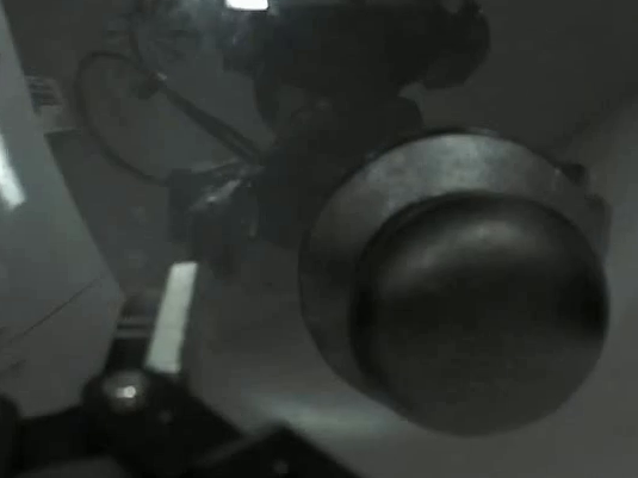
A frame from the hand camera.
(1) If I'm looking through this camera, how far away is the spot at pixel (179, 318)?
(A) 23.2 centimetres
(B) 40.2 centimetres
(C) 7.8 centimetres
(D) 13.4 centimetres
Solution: (D)
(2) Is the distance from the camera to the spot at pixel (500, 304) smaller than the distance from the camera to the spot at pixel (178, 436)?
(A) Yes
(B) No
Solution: (B)
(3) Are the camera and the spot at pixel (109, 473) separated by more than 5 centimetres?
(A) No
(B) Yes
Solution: (B)
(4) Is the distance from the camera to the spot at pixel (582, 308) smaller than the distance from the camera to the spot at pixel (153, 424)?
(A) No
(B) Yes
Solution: (A)
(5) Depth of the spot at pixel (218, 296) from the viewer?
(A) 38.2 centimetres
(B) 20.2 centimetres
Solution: (B)
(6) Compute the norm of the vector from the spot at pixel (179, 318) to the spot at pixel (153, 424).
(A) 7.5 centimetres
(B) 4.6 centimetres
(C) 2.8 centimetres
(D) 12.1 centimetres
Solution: (C)
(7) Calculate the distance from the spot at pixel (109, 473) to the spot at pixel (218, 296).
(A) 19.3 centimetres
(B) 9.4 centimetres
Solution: (B)
